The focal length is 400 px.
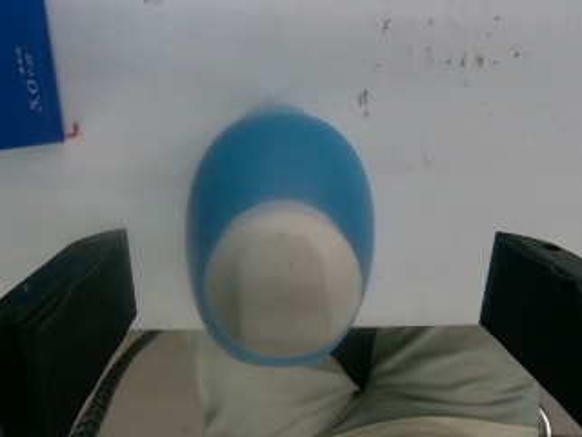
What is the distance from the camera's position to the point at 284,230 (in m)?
0.076

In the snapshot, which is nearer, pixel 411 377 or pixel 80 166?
pixel 80 166

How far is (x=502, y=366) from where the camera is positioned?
1.484ft

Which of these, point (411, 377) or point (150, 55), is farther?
point (411, 377)

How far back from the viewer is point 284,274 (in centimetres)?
7.5

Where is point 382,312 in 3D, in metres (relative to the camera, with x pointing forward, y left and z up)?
(0.296, -0.067, -0.069)

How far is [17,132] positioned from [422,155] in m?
0.241

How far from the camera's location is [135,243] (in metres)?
0.272

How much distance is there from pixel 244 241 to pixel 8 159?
255mm

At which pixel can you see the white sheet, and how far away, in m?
(446, 164), 0.269 m

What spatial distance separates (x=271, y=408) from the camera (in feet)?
1.440

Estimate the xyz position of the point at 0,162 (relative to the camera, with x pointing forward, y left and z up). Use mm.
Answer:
(252, 195, 37)

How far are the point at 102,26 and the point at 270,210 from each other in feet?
0.727

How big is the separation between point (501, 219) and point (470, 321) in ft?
0.262

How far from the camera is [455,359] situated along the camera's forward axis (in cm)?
45.9

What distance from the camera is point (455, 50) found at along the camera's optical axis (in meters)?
0.250

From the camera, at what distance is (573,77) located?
258 millimetres
